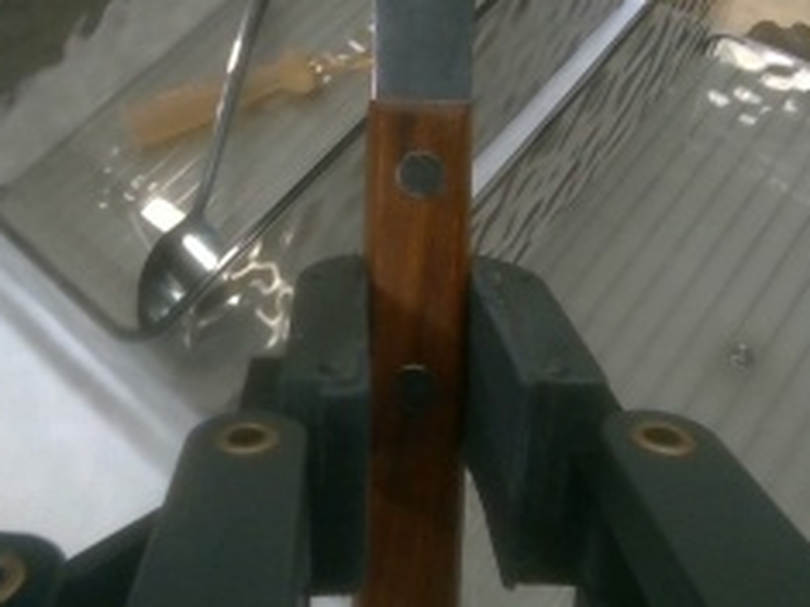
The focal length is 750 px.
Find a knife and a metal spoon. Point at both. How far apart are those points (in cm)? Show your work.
Knife: at (411, 477), depth ≈ 8.7 cm
Metal spoon: at (184, 260), depth ≈ 28.3 cm
Gap in the image plane ≈ 7.4 cm
Depth gap = 28.3 - 8.7 = 19.6 cm
Straight-line distance = √(gap in the image plane² + depth gap²) = √(7.4² + 19.6²) = 21.0 cm
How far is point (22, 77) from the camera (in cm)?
29.3
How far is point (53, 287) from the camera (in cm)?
29.0
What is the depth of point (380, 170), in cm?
8.3
